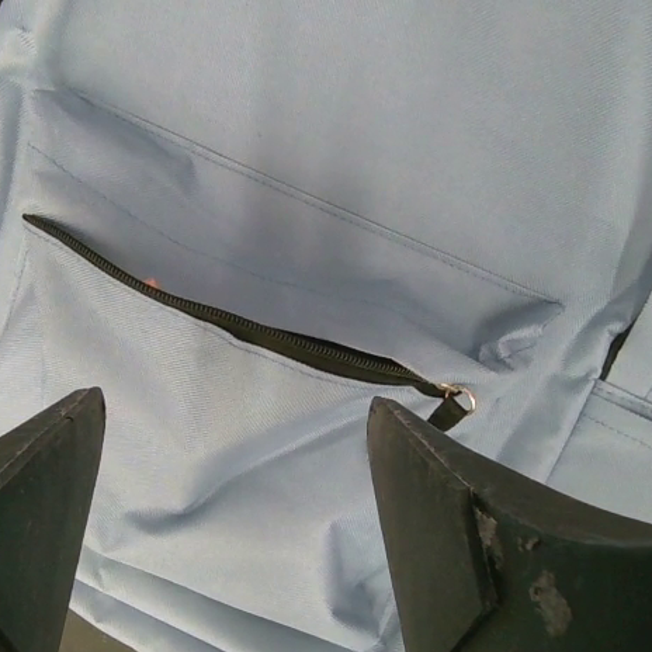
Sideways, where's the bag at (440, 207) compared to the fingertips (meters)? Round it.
0.08 to the right
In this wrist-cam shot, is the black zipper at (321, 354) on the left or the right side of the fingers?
right
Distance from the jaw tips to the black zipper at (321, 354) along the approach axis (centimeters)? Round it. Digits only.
5
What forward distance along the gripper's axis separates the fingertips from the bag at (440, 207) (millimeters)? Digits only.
108
